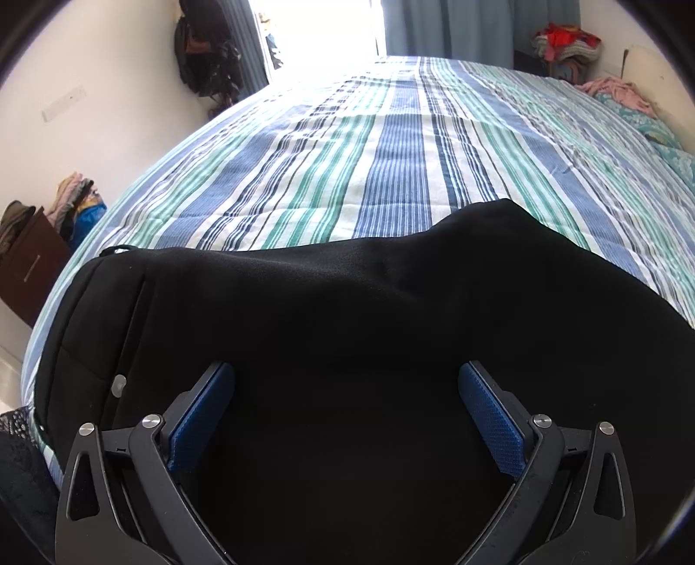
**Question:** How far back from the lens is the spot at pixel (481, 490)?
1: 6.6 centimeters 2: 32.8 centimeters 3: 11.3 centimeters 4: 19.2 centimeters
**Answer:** 1

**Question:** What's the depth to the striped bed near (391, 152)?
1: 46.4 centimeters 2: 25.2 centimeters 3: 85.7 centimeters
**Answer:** 2

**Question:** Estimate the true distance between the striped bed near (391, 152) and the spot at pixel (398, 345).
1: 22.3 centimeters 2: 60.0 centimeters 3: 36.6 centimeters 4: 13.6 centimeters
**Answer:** 1

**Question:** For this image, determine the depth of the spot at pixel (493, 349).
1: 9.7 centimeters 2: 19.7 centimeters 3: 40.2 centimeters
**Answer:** 1

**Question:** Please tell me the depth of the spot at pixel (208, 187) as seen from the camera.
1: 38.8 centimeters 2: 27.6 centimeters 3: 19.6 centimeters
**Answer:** 2

